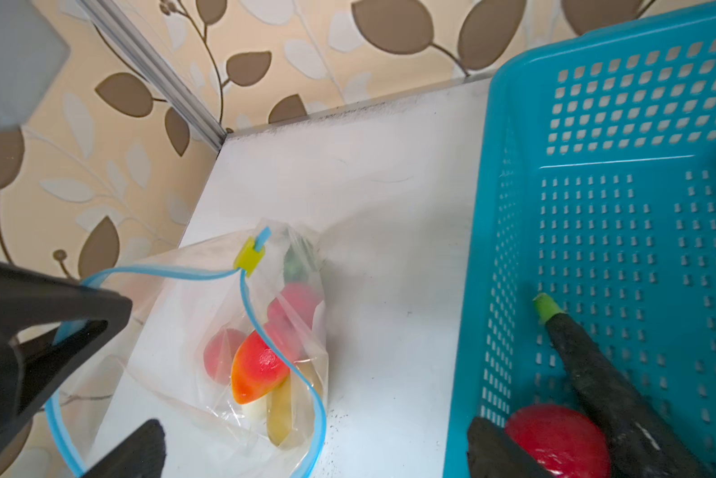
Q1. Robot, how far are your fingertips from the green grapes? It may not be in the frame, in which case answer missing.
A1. missing

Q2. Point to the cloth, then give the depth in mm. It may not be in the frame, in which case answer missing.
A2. missing

Q3. At which pixel can you see the dark eggplant, and how far away, in mm? It may not be in the frame, in which case answer missing.
A3. column 604, row 376, 212 mm

